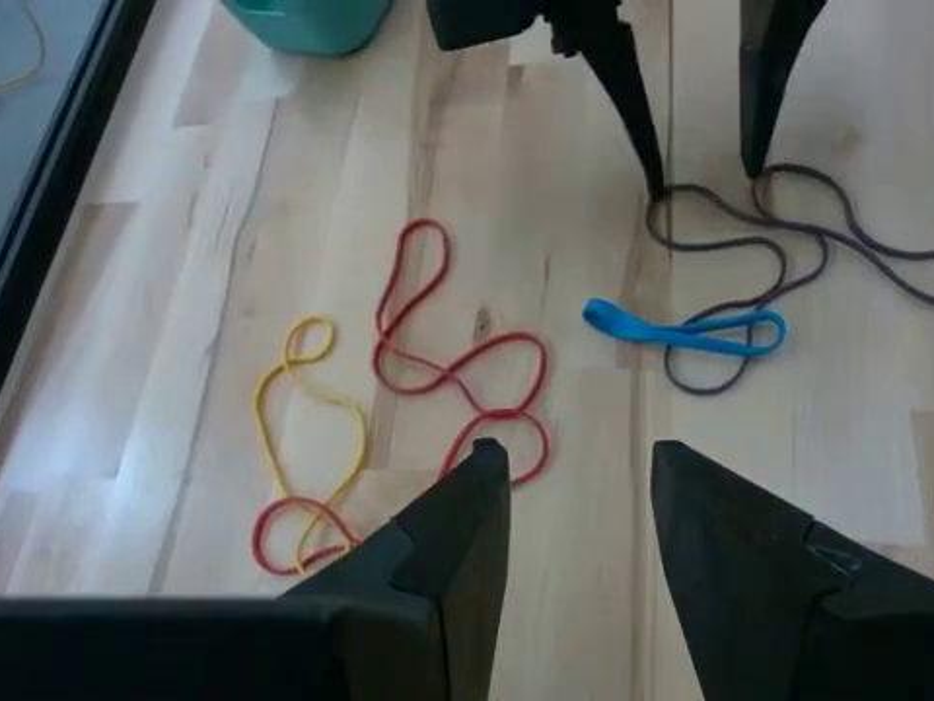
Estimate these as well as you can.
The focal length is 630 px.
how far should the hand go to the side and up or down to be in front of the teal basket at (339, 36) You'd go 0.117m to the left and 0.105m up.
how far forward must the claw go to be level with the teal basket Approx. 0.303m.
